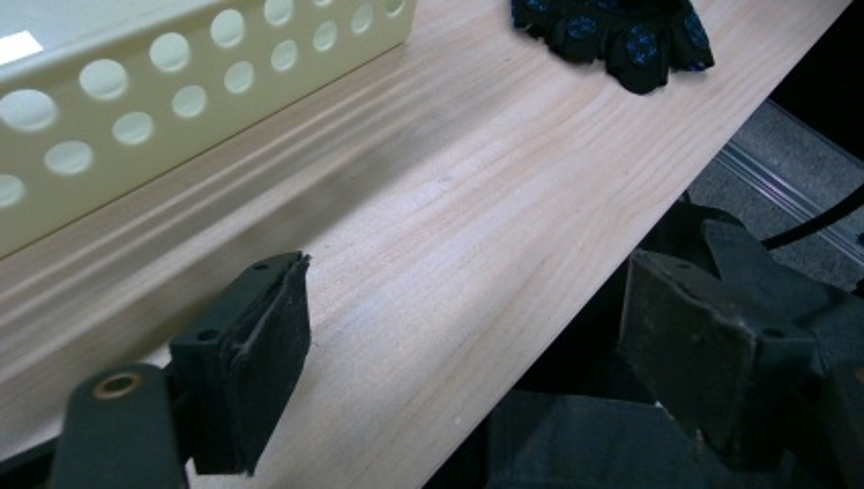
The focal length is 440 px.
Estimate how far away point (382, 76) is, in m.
0.162
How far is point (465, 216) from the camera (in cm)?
14.2
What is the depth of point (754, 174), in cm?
109.7
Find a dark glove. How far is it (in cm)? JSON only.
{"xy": [642, 35], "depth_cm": 18.6}
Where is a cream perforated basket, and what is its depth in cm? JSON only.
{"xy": [139, 78], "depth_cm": 9.9}
